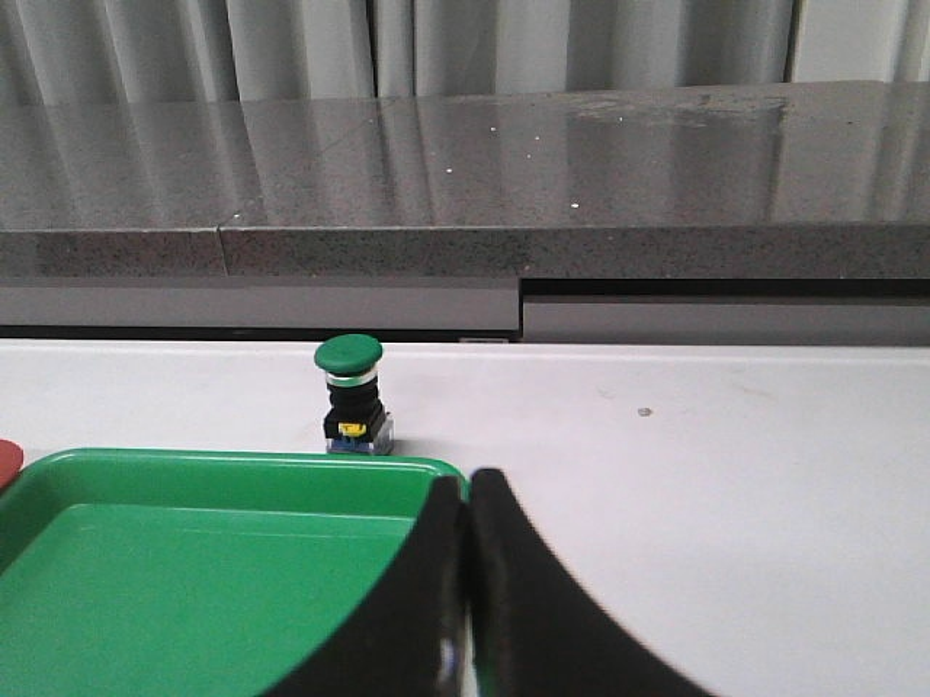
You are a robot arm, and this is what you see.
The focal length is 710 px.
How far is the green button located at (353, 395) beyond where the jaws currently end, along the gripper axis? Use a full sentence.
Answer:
Counting only the direction the gripper points, the green button located at (353, 395) is ahead of the jaw tips by 26.2 centimetres.
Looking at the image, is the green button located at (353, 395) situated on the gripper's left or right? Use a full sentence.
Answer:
To bring the tool in line with the green button located at (353, 395), nudge it left.
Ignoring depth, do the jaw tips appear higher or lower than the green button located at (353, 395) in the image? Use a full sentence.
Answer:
The jaw tips are lower in the image.
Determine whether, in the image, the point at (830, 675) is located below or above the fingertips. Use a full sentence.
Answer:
In the image, the point at (830, 675) is below the fingertips.
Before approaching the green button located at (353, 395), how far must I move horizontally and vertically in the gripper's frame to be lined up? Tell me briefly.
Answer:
Shift 6.4 centimetres to the left and 10.2 centimetres down.
